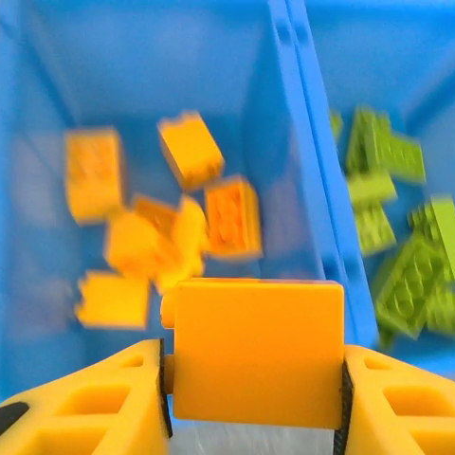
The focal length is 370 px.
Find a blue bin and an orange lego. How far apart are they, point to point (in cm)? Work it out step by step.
Blue bin: at (440, 65), depth: about 28.3 cm
Orange lego: at (191, 152), depth: about 26.1 cm
Offset in the image plane: about 19.9 cm
Depth offset = 28.3 - 26.1 = 2.2 cm
Distance = sqrt(offset in the image plane^2 + depth offset^2) = sqrt(19.9^2 + 2.2^2) = 20.0 cm
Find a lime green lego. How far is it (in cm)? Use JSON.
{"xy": [436, 220], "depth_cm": 27.9}
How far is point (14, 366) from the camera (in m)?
0.152
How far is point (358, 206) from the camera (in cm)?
27.5
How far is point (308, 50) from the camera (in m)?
0.206
